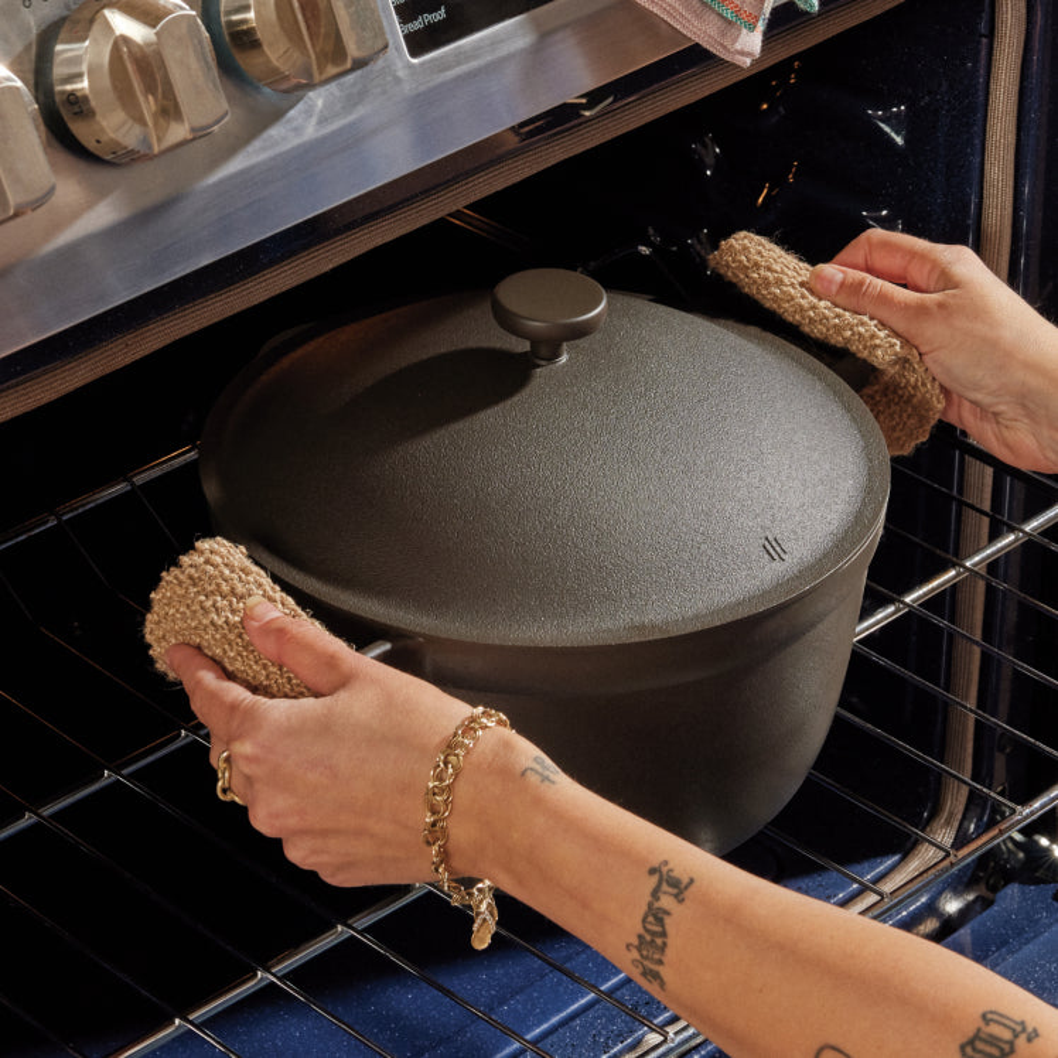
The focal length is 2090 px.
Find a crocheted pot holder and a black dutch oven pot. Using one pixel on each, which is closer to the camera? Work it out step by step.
Crocheted pot holder: at (839, 328), depth ~ 91.1 cm
Black dutch oven pot: at (574, 529), depth ~ 75.7 cm
Compare the depths: 75.7 < 91.1
Closer: black dutch oven pot
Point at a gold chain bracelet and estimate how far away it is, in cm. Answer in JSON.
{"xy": [440, 822], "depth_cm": 73.8}
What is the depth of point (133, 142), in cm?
64.9
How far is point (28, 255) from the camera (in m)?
0.652
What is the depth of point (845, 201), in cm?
101.7
